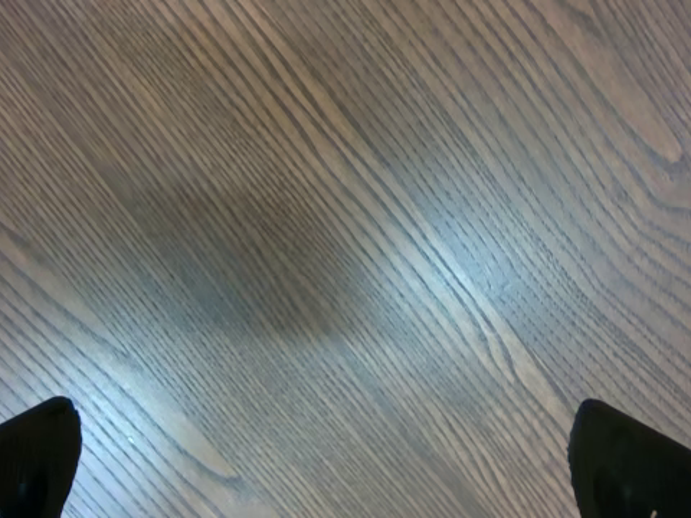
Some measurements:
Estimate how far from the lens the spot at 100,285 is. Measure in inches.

9.0

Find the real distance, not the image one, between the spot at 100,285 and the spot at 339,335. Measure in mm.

123

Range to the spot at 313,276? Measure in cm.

23.5

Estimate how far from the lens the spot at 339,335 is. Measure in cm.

24.0

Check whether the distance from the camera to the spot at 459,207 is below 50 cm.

Yes

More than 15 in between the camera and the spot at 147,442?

No

